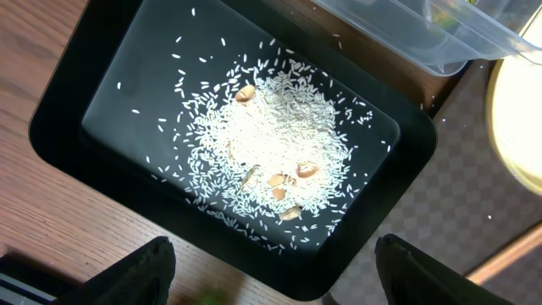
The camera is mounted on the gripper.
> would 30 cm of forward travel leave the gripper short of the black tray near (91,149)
No
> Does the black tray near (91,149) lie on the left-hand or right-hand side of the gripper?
Left, as far as I can tell.
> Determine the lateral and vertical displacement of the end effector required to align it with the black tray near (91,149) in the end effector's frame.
You'd move 16.2 cm left and 3.2 cm down.
